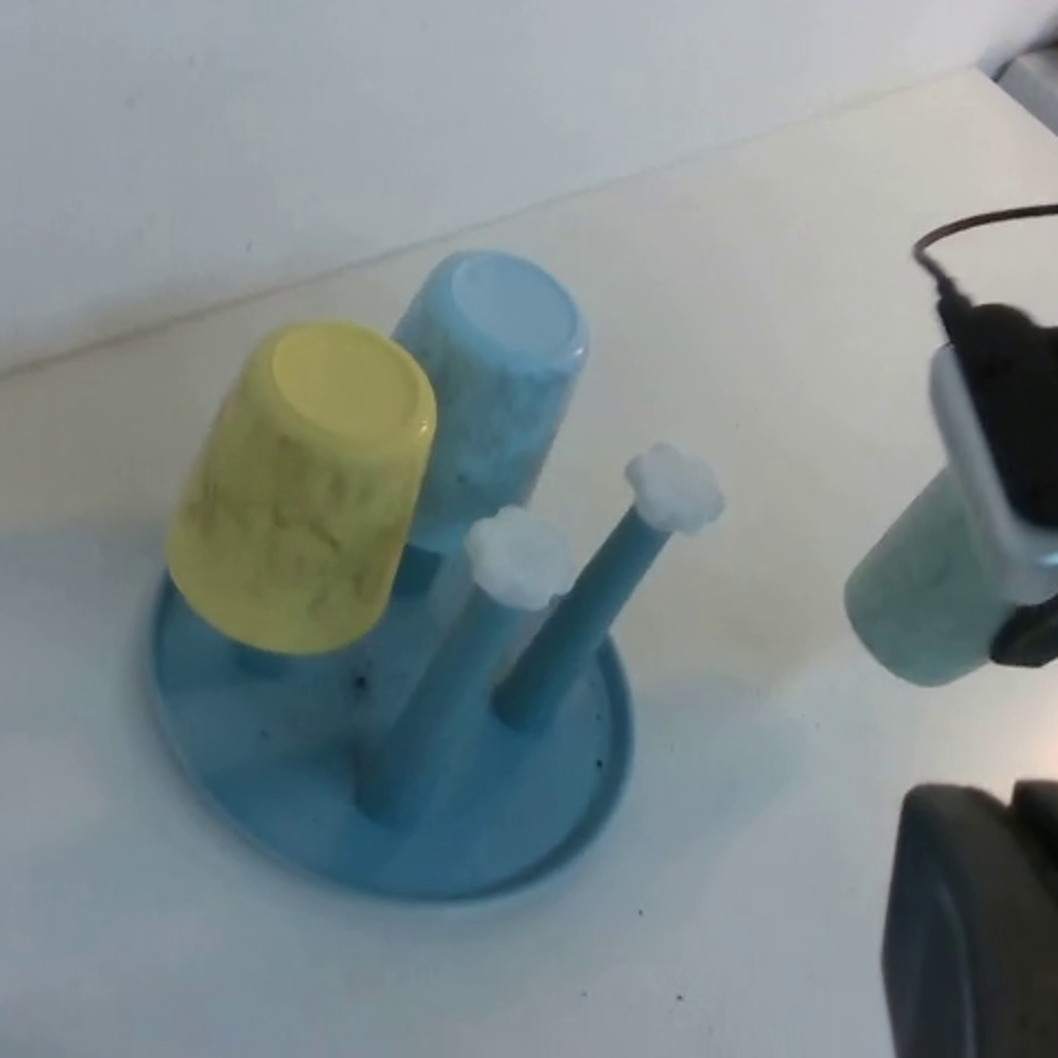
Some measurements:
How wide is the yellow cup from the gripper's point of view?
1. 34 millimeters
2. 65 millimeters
2.
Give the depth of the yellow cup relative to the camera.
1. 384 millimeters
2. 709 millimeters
1.
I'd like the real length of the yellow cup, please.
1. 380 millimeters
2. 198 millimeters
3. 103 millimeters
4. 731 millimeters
3.
